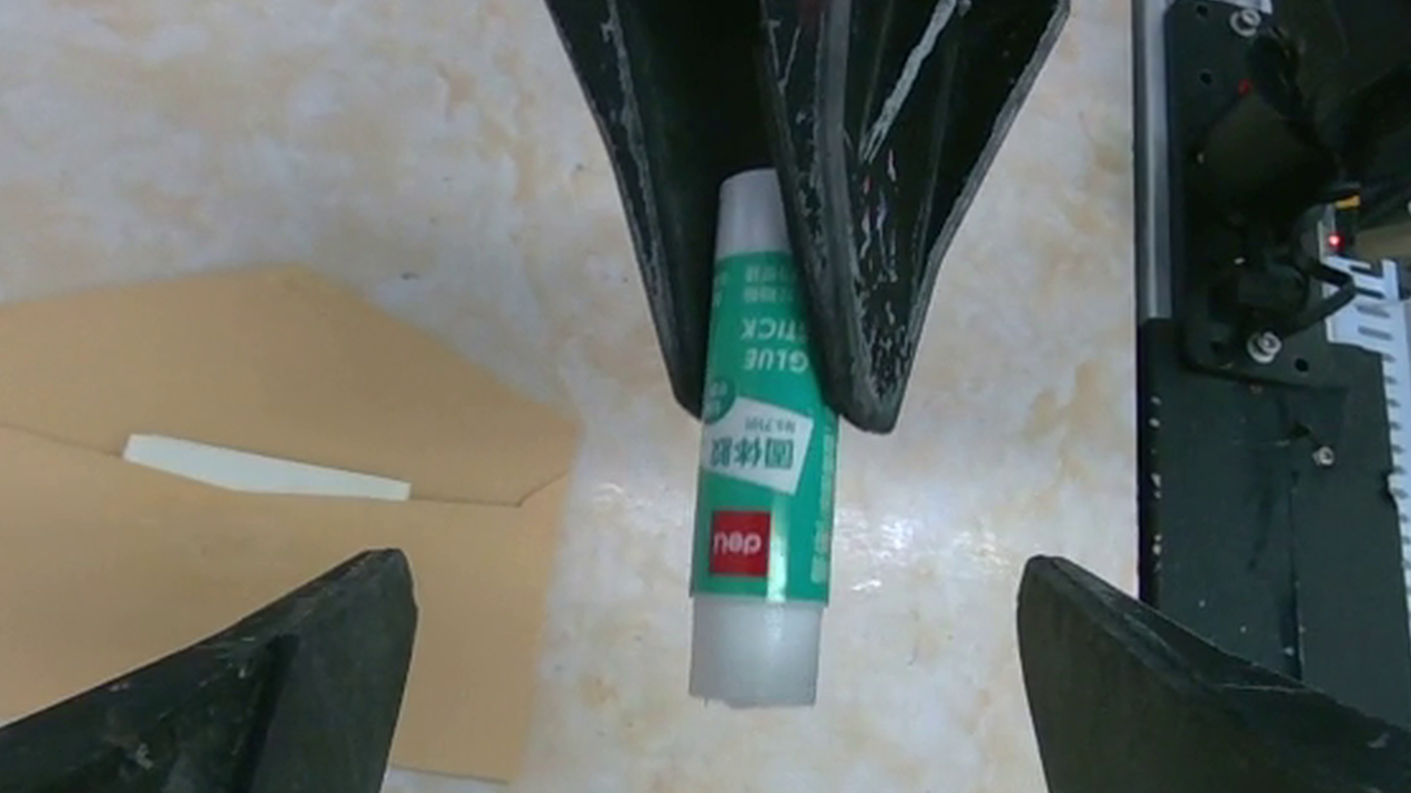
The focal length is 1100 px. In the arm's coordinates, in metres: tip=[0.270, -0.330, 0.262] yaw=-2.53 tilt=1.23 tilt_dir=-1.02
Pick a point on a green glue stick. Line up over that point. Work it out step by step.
Green glue stick: at (766, 468)
Where the gripper would land: (706, 587)
Offset right in the image ≈ 0.007 m
Offset up in the image ≈ 0.015 m
Image right, in the arm's axes = (cos(yaw), sin(yaw)) = (cos(-2.53), sin(-2.53)) = (-0.819, -0.574)
Image up, in the arm's axes = (-sin(yaw), cos(yaw)) = (0.574, -0.819)
Move = offset right × image right + offset up × image up = 0.007 × (-0.819, -0.574) + 0.015 × (0.574, -0.819) = (0.003, -0.016) m
Target = tip + move = (0.270, -0.330) + (0.003, -0.016) = (0.273, -0.346) m
Distance to move = √(0.003² + (-0.016)²) = 0.016 m
Lined up before moving (within 0.02 m)? 0.016 < 0.02, so yes
